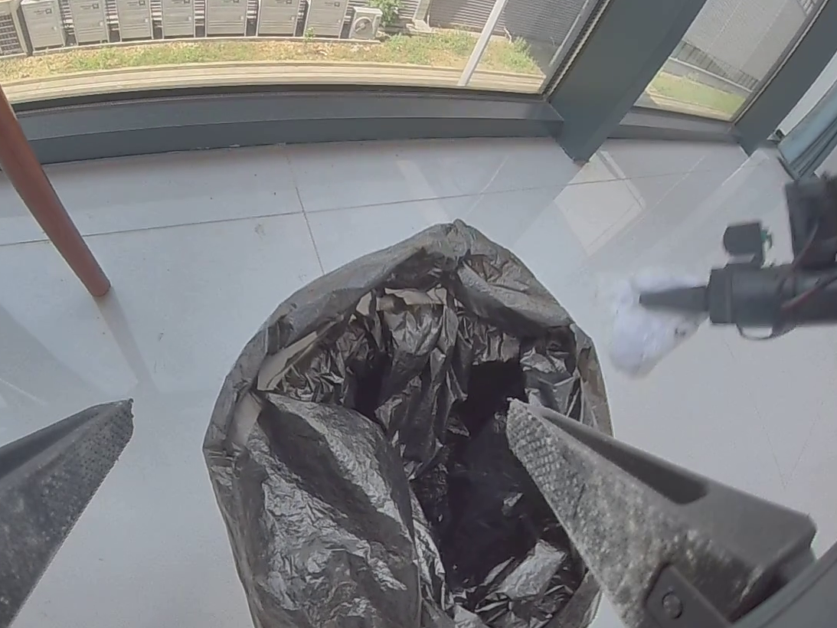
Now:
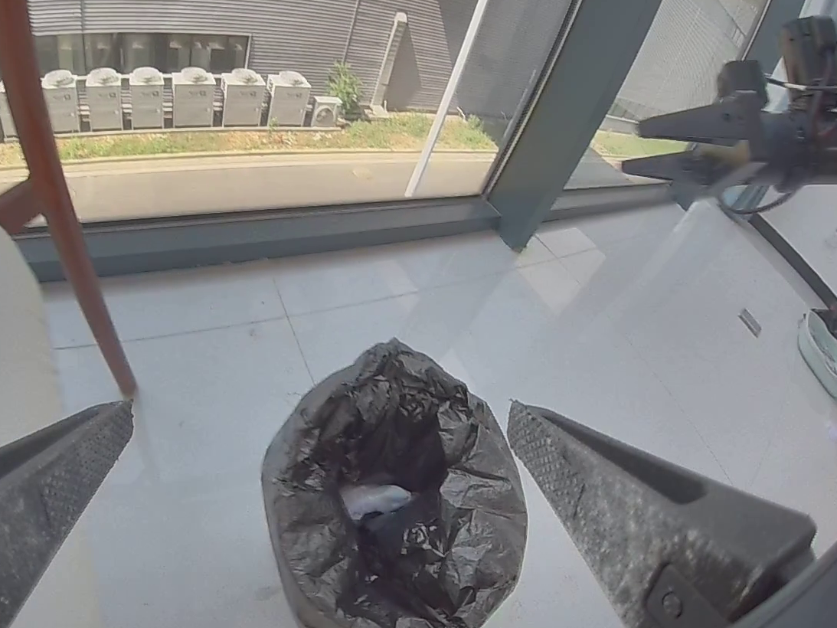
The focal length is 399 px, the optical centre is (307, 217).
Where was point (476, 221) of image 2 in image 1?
[535, 124]
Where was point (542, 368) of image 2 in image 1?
[601, 303]
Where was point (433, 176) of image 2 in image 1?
[488, 64]
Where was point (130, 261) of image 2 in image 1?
[116, 140]
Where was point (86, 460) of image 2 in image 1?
on the gripper
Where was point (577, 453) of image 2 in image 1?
on the gripper
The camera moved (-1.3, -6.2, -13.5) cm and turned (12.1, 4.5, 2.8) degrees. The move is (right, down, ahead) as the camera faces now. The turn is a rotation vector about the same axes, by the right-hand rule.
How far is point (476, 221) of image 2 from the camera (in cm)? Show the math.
Match in image 1: (535, 124)
Lens distortion: too large to triangulate
Depth: about 98.5 cm
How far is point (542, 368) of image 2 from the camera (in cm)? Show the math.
Match in image 1: (601, 303)
Lens distortion: too large to triangulate
Depth: about 70.9 cm
